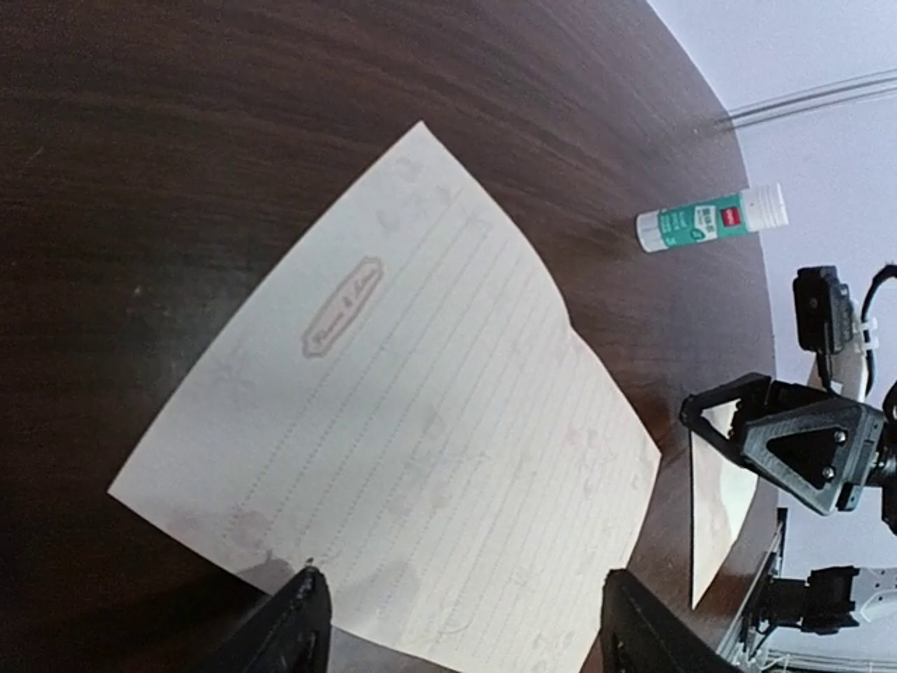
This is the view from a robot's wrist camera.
What is the current distance between the fingertips and the sheet at <400, 419>?
roughly 2.1 inches
how far to strafe and how far to raise or lower to aim at the teal glue stick
5.9 inches right / 2.6 inches up
Forward distance along the approach axis, fingertips to the teal glue stick?
roughly 6.4 inches
